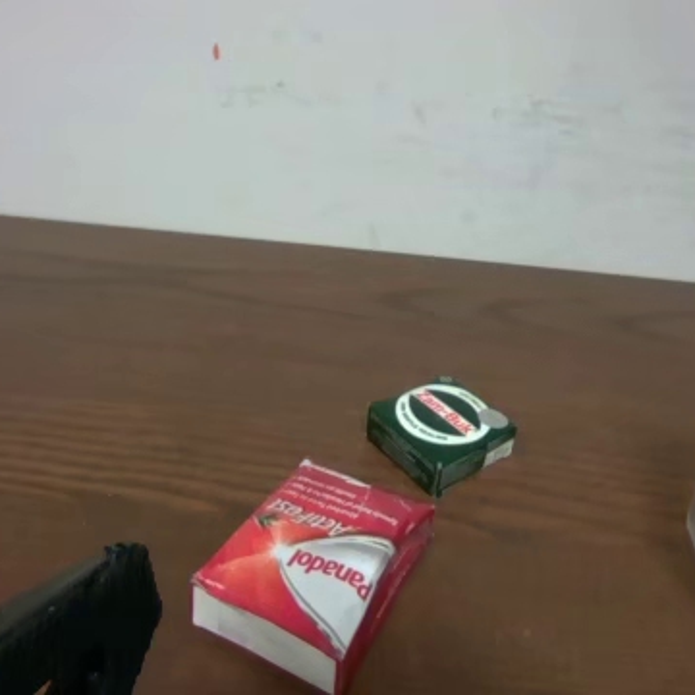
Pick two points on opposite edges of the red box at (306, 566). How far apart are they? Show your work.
Actual size ≈ 8.1 cm
Endpoints: (259, 652), (354, 480)
Size in the image = √((354 − 259)² + (652 − 480)²) = 196 px
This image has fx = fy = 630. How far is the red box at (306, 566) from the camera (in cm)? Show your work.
Distance = focal length × actual size ÷ size in the image = 630 × 8.1 ÷ 196 = 26.0 cm
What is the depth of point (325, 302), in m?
0.523
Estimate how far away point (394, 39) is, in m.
0.521
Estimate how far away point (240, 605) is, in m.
0.242
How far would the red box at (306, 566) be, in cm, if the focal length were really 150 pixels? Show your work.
Distance = focal length × actual size ÷ size in the image = 150 × 8.1 ÷ 196 = 6.2 cm
